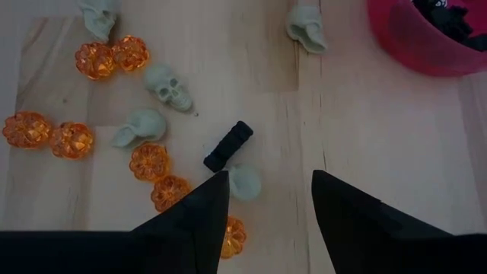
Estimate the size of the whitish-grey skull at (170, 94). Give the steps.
True size ≈ 3.3 cm
Edge pixels: (149, 67), (183, 111)
Apparent size = sqrt((183 - 149)^2 + (111 - 67)^2) = 56 px
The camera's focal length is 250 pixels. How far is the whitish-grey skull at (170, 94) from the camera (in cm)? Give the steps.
Distance from the camera = focal length * true size / apparent size = 250 * 3.3 / 56 = 14.7 cm
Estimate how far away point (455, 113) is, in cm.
16.8
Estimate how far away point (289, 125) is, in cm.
16.4
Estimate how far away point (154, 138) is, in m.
0.15
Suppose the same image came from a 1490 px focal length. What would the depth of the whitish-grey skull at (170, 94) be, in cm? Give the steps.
Distance from the camera = focal length * true size / apparent size = 1490 * 3.3 / 56 = 87.8 cm
